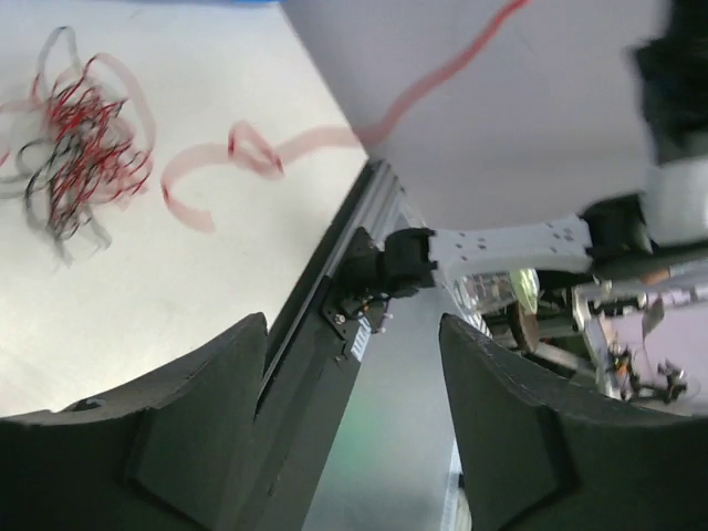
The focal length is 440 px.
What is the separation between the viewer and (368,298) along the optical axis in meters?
0.649

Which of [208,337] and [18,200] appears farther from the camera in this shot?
[208,337]

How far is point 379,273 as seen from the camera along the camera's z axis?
61.9 cm

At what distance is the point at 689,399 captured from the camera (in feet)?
10.333

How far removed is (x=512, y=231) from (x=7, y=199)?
519 mm

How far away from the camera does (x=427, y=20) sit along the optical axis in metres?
0.683

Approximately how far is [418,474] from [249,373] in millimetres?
691

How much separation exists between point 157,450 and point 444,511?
0.828m

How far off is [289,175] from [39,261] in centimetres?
34.2

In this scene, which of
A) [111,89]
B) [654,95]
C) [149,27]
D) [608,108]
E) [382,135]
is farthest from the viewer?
[382,135]

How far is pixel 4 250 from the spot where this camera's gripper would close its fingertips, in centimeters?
31.1

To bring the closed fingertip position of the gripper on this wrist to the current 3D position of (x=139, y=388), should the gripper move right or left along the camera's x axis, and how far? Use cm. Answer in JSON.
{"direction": "left", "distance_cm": 4.0}

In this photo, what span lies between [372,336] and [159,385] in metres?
0.619

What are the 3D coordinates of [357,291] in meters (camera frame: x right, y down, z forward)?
(0.001, 0.028, 0.646)

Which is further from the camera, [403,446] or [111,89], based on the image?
[403,446]

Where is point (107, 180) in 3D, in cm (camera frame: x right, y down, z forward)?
(-22.7, -8.4, 39.3)

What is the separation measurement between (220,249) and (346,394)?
0.885ft

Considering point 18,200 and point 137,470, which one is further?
point 18,200

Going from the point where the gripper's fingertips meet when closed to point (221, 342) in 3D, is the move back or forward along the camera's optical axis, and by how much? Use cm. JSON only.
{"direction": "back", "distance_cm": 3.6}

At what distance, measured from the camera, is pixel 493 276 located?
0.999 metres

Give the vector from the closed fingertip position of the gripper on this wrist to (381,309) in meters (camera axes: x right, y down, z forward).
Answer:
(0.042, 0.044, 0.578)

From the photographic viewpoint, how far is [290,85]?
656mm

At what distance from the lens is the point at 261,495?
1.501 feet

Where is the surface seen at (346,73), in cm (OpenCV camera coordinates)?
(-1.9, -35.7, 77.5)

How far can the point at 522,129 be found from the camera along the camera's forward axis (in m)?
0.756

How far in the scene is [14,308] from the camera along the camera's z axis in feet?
1.037

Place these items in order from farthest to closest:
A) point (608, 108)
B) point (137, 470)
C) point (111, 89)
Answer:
point (608, 108) → point (111, 89) → point (137, 470)
